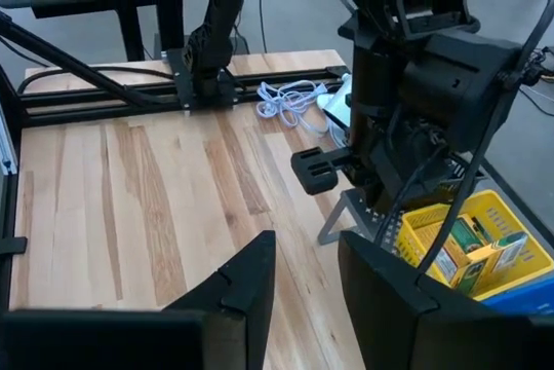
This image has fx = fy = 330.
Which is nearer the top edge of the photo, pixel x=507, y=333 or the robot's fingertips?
the robot's fingertips
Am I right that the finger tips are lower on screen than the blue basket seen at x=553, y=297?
no
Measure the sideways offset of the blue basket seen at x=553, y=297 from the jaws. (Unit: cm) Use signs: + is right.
30.0
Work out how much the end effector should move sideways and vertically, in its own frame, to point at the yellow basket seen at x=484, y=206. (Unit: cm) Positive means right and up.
[26.5, -12.2]
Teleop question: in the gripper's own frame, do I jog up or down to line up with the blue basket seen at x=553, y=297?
down
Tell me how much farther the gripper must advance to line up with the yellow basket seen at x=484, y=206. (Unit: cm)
30.6
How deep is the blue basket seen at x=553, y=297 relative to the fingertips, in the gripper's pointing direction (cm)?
20.8
